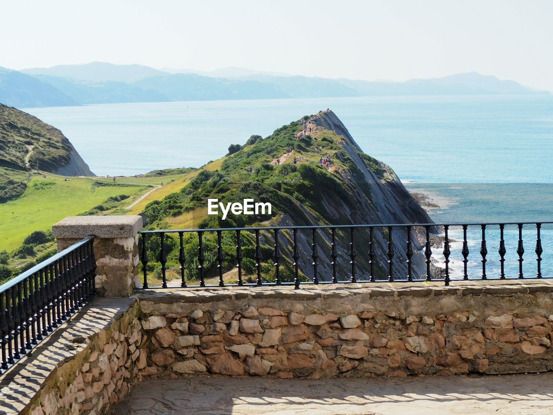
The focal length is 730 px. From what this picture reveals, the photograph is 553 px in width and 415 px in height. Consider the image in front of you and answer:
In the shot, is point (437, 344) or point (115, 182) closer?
point (437, 344)

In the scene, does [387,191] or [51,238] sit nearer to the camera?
[51,238]

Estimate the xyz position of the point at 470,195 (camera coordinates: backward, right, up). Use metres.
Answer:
(-77.91, 20.65, 1.32)

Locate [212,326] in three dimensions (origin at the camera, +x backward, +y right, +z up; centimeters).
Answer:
(-769, -67, -125)

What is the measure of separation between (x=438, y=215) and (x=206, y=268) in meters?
50.2

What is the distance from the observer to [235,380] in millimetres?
7706

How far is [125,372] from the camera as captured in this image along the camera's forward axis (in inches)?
287

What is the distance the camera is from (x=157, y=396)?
732 cm

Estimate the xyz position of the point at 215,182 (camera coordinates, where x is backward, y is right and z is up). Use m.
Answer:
(-34.75, -2.88, 1.19)

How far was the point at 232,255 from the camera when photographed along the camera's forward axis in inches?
631

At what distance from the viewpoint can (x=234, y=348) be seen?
304 inches

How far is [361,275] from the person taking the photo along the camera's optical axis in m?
29.0

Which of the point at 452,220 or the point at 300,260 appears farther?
the point at 452,220

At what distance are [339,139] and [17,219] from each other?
24.1 metres

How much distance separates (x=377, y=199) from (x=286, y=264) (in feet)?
81.6

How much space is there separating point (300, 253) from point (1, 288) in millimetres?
19350

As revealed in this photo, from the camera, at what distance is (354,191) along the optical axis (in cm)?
4040

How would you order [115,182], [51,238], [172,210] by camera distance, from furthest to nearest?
[115,182] → [51,238] → [172,210]

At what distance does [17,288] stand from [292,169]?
101ft

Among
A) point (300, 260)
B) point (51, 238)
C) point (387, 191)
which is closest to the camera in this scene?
point (300, 260)

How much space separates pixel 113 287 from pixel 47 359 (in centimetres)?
195

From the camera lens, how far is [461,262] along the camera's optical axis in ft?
127

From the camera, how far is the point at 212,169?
2074 inches
